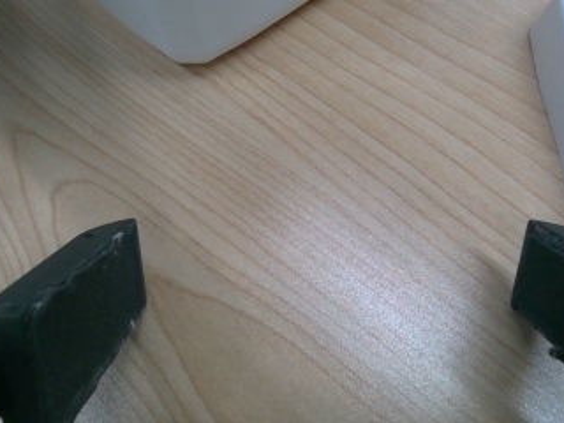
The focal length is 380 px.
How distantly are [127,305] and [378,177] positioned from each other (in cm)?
7.5

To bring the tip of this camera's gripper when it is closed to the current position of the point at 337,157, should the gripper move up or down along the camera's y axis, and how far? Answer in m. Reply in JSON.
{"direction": "up", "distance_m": 0.023}

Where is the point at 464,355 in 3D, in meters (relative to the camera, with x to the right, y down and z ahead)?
(0.044, 0.035, 0.090)

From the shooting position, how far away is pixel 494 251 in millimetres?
101

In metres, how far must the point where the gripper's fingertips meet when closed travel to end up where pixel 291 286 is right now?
0.021

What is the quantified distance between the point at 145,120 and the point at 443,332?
10.8cm

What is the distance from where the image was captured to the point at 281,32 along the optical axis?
0.466 feet

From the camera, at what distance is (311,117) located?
0.124m

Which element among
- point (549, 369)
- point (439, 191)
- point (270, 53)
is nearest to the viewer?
point (549, 369)

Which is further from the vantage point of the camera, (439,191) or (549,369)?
(439,191)

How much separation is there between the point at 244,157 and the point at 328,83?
41 mm

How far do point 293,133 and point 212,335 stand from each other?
0.065 metres

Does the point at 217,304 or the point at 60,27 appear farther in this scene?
the point at 60,27

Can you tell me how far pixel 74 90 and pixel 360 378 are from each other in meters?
0.128

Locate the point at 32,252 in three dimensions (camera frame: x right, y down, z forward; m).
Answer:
(-0.068, 0.011, 0.106)

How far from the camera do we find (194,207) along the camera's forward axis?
11.1 cm

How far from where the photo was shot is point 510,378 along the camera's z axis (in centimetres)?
8.8

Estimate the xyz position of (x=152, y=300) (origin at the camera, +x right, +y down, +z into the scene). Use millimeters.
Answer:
(-33, 23, 99)

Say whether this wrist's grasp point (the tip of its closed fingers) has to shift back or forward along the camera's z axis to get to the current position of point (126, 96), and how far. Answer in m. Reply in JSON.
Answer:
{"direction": "forward", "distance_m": 0.019}

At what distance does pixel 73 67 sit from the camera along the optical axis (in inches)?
5.41

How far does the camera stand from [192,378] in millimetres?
91

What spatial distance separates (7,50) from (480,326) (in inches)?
7.12

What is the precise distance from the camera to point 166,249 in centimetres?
10.5

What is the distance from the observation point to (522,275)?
0.079 m

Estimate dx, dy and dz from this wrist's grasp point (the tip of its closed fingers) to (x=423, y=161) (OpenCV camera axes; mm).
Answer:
(31, -22, 3)

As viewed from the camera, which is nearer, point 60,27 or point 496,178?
point 496,178

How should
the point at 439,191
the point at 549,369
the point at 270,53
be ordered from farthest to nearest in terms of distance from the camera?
the point at 270,53, the point at 439,191, the point at 549,369
